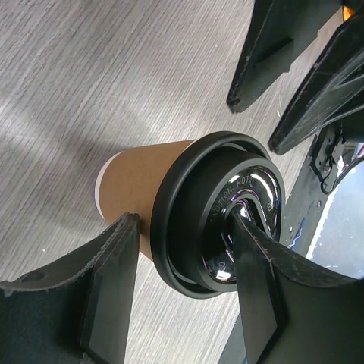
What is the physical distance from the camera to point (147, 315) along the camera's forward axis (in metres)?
0.257

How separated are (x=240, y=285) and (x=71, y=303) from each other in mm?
74

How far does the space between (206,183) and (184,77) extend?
146mm

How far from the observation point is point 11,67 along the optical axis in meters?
0.166

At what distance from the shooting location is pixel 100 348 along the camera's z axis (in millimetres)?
82

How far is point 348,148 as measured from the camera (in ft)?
1.633

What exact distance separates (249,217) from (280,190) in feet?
0.081

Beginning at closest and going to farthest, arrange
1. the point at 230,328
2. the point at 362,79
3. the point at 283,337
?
the point at 283,337 < the point at 362,79 < the point at 230,328

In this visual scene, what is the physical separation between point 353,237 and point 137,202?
574 millimetres

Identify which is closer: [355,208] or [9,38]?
[9,38]

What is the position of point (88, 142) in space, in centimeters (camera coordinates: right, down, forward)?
(-6.2, -2.6, 20.0)

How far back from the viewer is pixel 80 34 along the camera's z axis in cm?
18.7

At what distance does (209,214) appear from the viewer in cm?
13.2

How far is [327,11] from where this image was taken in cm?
14.0

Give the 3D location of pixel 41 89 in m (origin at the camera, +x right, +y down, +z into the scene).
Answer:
(-0.083, -0.055, 0.177)

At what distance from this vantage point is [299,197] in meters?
0.410

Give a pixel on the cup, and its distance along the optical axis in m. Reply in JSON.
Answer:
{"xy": [133, 185], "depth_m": 0.161}

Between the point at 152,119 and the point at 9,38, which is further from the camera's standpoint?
the point at 152,119
